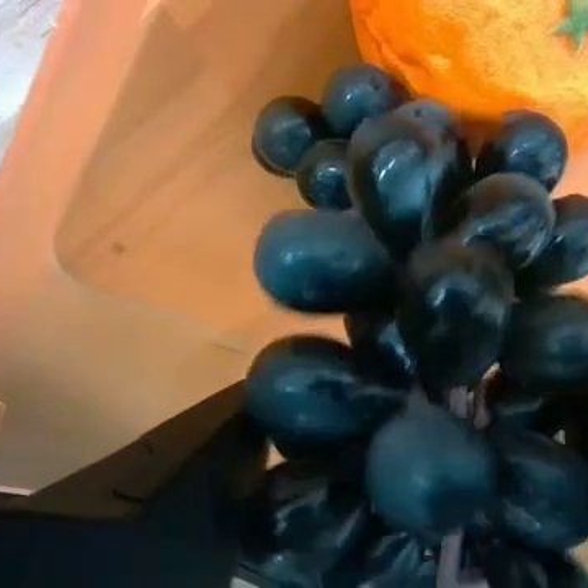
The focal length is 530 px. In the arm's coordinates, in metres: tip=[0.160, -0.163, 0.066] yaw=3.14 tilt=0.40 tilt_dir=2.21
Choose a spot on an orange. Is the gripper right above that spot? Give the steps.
Orange: pixel (476, 51)
Spot straight below the gripper: (422, 391)
Gap right in the picture ~ 0.018 m
Gap up in the picture ~ 0.058 m
Picture right, in the arm's axes = (cos(yaw), sin(yaw)) = (cos(3.14), sin(3.14)) = (-1.000, 0.002)
Picture up, in the arm's axes = (-sin(yaw), cos(yaw)) = (-0.002, -1.000)
Move = gap right * picture right + gap up * picture up = 0.018 * (-1.000, 0.002) + 0.058 * (-0.002, -1.000) = (-0.018, -0.058) m
Goal = tip + move = (0.160, -0.163) + (-0.018, -0.058) = (0.142, -0.221) m
Length of the move = sqrt((-0.018)**2 + (-0.058)**2) = 0.061 m
Lined up (within 0.02 m)? 0.061 >= 0.02, so no
